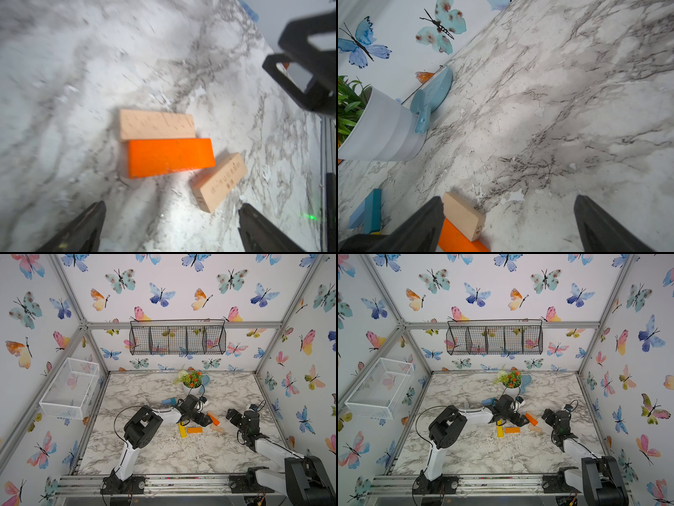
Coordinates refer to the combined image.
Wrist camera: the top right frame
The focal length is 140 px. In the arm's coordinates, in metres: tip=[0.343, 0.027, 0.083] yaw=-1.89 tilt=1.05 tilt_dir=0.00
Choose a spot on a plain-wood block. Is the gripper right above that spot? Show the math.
Plain-wood block: pixel (463, 214)
Going straight down, the gripper lands at: (541, 207)
Gap right in the picture ≈ -0.101 m
Gap up in the picture ≈ -0.008 m
Picture right, in the arm's axes = (cos(yaw), sin(yaw)) = (cos(-1.89), sin(-1.89)) = (-0.314, -0.949)
Picture up, in the arm's axes = (-sin(yaw), cos(yaw)) = (0.949, -0.314)
Move = gap right × picture right + gap up × picture up = -0.101 × (-0.314, -0.949) + (-0.008) × (0.949, -0.314) = (0.024, 0.098) m
New position = tip + move = (0.343, 0.027) + (0.024, 0.098) = (0.367, 0.125) m
Length of the move = √(0.024² + 0.098²) = 0.101 m
Lined up (within 0.02 m)? 0.101 ≥ 0.02, so no
